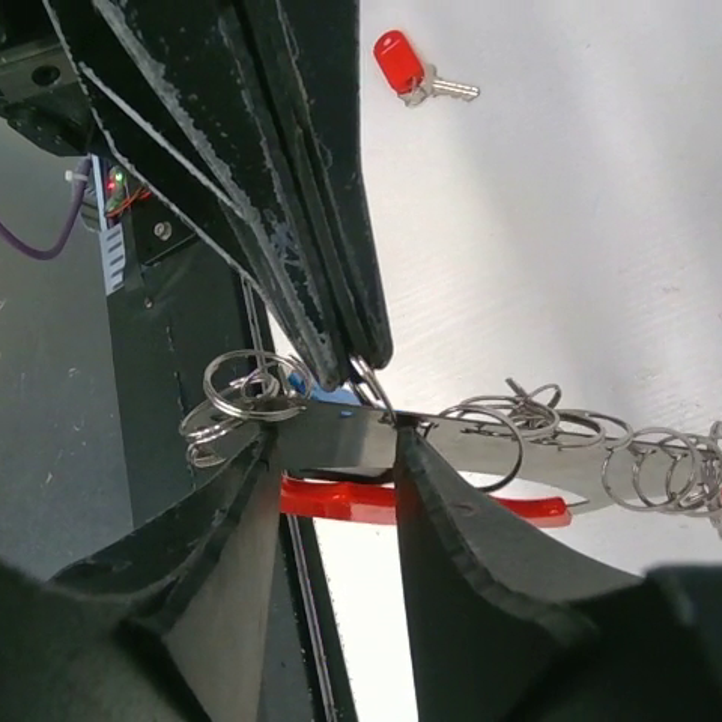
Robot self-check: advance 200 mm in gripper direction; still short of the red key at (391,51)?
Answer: Yep.
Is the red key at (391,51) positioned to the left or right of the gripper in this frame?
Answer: right
